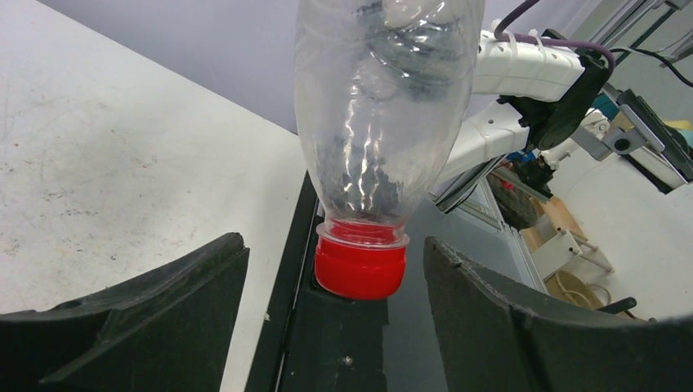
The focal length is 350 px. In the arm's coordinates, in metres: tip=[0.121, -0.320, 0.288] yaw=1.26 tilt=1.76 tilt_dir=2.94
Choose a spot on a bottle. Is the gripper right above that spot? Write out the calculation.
Bottle: at (380, 114)
Going straight down, the gripper lands at: (332, 240)
Offset right in the image ≈ -0.012 m, ignoring height (the point only appears right of the landing spot because of the viewpoint)
Offset up in the image ≈ 0.002 m
Image right, in the arm's axes = (cos(yaw), sin(yaw)) = (cos(1.26), sin(1.26)) = (0.306, 0.952)
Image up, in the arm's axes = (-sin(yaw), cos(yaw)) = (-0.952, 0.306)
Move = offset right × image right + offset up × image up = -0.012 × (0.306, 0.952) + 0.002 × (-0.952, 0.306) = (-0.006, -0.011) m
New position = tip + move = (0.121, -0.320) + (-0.006, -0.011) = (0.115, -0.331) m
Distance to move = √((-0.006)² + (-0.011)²) = 0.013 m
Lined up (within 0.02 m)? 0.013 < 0.02, so yes
